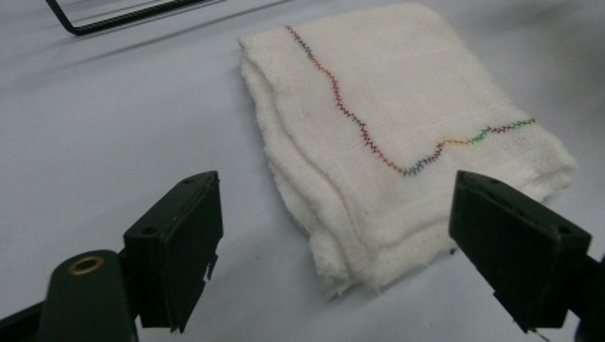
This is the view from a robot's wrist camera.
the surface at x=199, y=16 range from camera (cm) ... 19.9
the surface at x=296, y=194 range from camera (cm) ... 13.1
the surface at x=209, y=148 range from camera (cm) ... 14.7
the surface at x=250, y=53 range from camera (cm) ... 16.1
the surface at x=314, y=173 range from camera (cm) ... 13.0
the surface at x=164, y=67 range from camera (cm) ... 17.2
